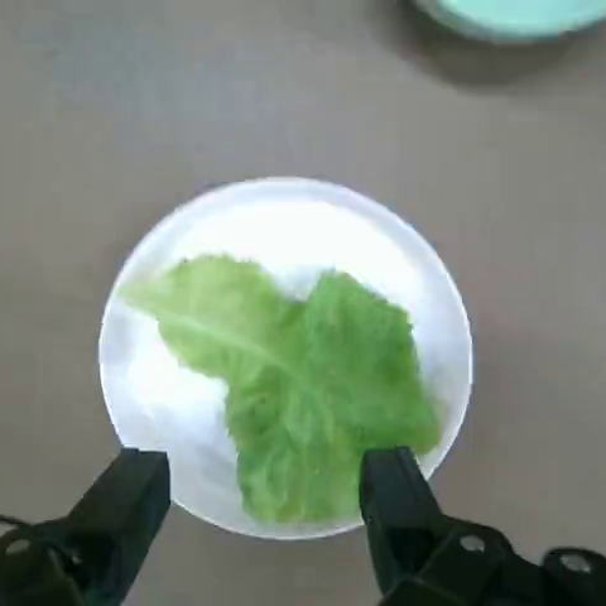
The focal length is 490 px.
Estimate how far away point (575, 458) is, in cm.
26.6
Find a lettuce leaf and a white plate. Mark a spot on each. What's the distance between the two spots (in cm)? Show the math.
Lettuce leaf: pixel (318, 371), depth ≈ 24.5 cm
White plate: pixel (299, 226), depth ≈ 24.1 cm
Offset across the image ≈ 7.3 cm
Depth offset = 24.5 - 24.1 = 0.4 cm
Straight-line distance = sqrt(offset across the image^2 + depth offset^2) = sqrt(7.3^2 + 0.4^2) = 7.3 cm
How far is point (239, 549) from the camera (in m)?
0.282
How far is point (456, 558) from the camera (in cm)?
8.9
